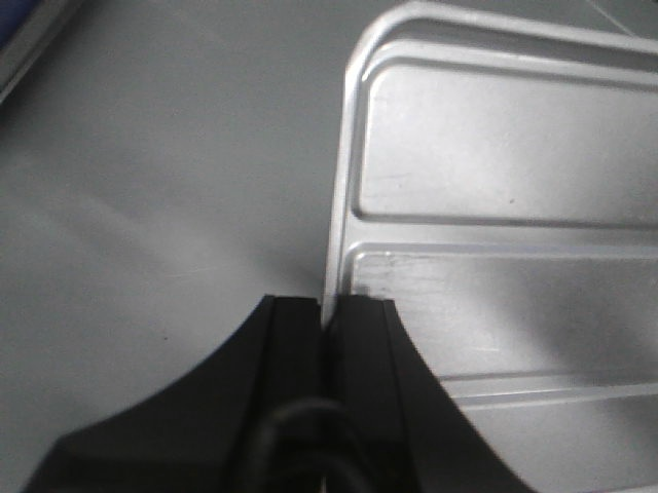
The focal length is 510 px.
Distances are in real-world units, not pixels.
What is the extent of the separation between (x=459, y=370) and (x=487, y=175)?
0.196 ft

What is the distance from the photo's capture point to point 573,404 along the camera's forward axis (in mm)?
165

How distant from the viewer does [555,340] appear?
0.520 feet

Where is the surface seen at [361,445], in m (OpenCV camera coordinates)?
(0.006, 0.031, 0.071)

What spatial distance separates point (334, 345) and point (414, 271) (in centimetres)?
4.6

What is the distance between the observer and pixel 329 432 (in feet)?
0.244

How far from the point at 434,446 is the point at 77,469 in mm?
43

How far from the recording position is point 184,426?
0.066m

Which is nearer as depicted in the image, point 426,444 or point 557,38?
point 426,444

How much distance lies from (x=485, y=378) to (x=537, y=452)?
1.33 inches

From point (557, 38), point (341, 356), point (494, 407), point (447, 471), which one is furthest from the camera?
point (494, 407)

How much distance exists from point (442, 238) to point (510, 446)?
0.075 meters

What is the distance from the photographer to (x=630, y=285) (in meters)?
0.159

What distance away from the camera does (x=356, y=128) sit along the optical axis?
12.7 centimetres

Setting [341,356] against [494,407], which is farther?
[494,407]

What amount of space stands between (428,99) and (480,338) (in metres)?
0.073

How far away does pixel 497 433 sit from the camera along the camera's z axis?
16.1 cm

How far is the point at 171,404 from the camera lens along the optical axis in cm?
7.2

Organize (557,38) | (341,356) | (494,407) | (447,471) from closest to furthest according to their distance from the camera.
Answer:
(447,471) < (341,356) < (557,38) < (494,407)

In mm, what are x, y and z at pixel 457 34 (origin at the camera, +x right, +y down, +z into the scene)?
(33, -44, 120)

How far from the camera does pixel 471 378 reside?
156 mm

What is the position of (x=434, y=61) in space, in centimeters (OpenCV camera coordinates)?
(2.9, -4.0, 12.5)
